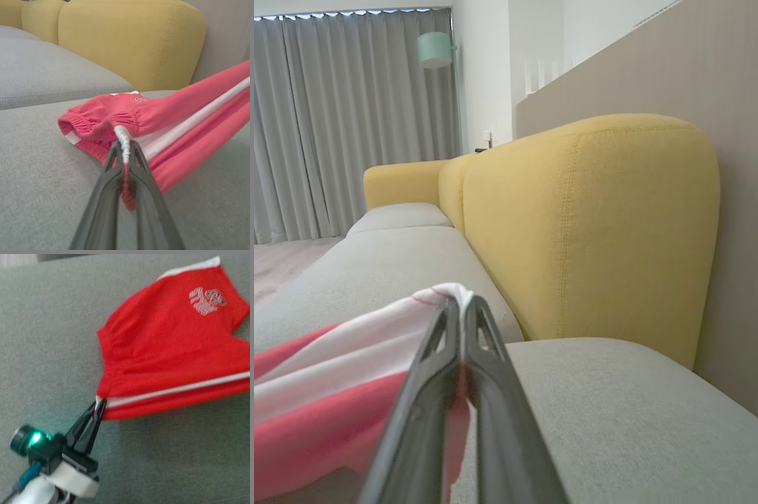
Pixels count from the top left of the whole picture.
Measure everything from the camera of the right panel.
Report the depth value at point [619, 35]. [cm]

136 centimetres

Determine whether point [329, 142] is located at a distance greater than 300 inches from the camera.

no

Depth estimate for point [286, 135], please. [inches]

126 inches

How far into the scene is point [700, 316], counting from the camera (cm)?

68 centimetres

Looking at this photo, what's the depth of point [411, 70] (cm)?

340 centimetres

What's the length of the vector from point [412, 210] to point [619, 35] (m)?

1.39 metres

